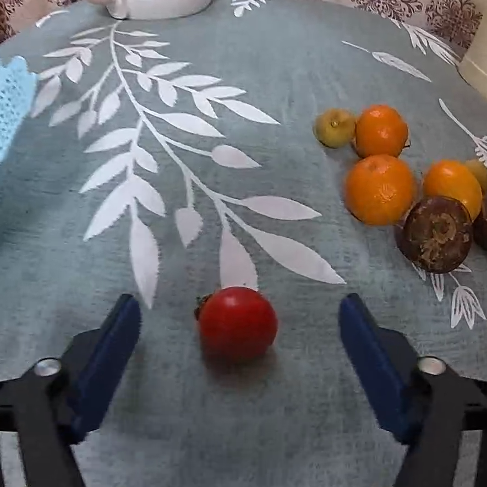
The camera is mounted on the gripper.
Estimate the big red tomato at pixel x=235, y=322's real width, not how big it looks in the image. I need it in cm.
It measures about 2.8 centimeters.
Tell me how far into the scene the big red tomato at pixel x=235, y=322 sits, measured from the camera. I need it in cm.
The depth is 11.3 centimeters.
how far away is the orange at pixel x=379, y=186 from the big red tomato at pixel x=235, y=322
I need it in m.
They're about 0.100 meters apart.
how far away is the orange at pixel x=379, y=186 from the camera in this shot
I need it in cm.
Its depth is about 15.9 centimeters.
